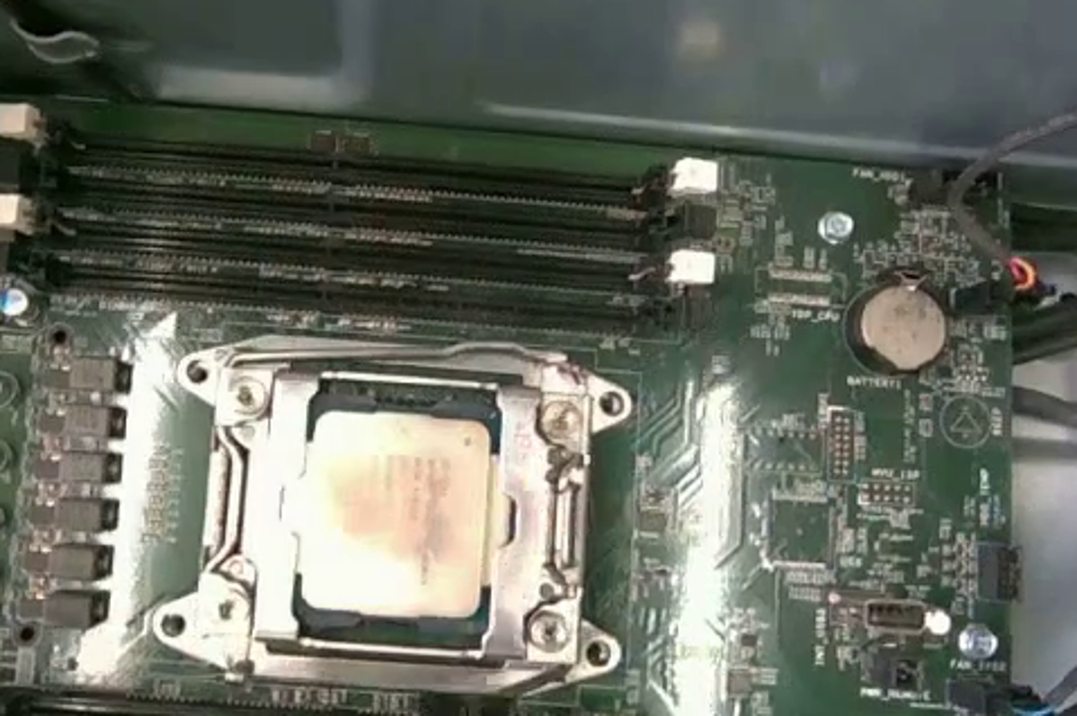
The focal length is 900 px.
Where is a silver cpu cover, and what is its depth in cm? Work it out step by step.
Location: (397, 507)
Edges: (207, 504), (583, 524)
Size in the image = sqrt((583 - 207)^2 + (524 - 504)^2) = 377 px
Physical size: about 8.2 cm
Depth = focal length * physical size / size in the image = 900 * 8.2 / 377 = 19.6 cm
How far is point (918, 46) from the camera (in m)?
0.166
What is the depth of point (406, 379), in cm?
19.8
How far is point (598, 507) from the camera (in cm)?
20.3
